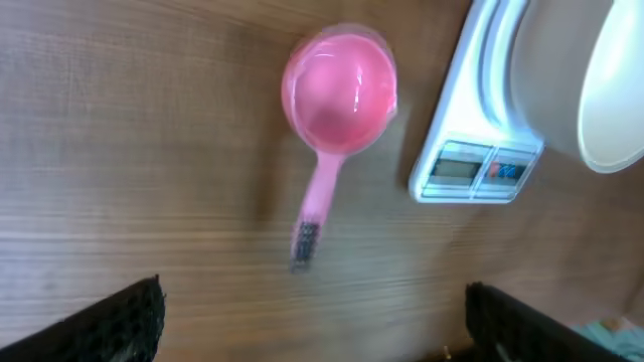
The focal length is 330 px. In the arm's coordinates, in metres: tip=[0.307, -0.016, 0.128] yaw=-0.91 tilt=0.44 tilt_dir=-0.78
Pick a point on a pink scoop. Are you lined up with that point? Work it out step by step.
Pink scoop: at (338, 81)
Where the gripper would land: (230, 155)
Gap right in the image ~ 0.076 m
Gap up in the image ~ 0.045 m
Image right, in the arm's axes = (cos(yaw), sin(yaw)) = (cos(-0.91), sin(-0.91)) = (0.614, -0.790)
Image up, in the arm's axes = (-sin(yaw), cos(yaw)) = (0.790, 0.614)
Move = gap right * image right + gap up * image up = 0.076 * (0.614, -0.790) + 0.045 * (0.790, 0.614) = (0.082, -0.032) m
Target = tip + move = (0.307, -0.016) + (0.082, -0.032) = (0.389, -0.048) m
Distance to move = sqrt(0.082**2 + (-0.032)**2) = 0.088 m
Lined up (within 0.02 m)? 0.088 >= 0.02, so no
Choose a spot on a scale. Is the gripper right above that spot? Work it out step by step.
Scale: at (484, 147)
Where the gripper would land: (230, 155)
Gap right in the image ~ 0.217 m
Gap up in the image ~ -0.014 m (as if seen from straight overhead; perspective puts the point's pixel above the landing spot)
Image right, in the arm's axes = (cos(yaw), sin(yaw)) = (cos(-0.91), sin(-0.91)) = (0.614, -0.790)
Image up, in the arm's axes = (-sin(yaw), cos(yaw)) = (0.790, 0.614)
Move = gap right * image right + gap up * image up = 0.217 * (0.614, -0.790) + (-0.014) * (0.790, 0.614) = (0.122, -0.180) m
Target = tip + move = (0.307, -0.016) + (0.122, -0.180) = (0.429, -0.196) m
Distance to move = sqrt(0.122**2 + (-0.180)**2) = 0.217 m
Lined up (within 0.02 m)? 0.217 >= 0.02, so no
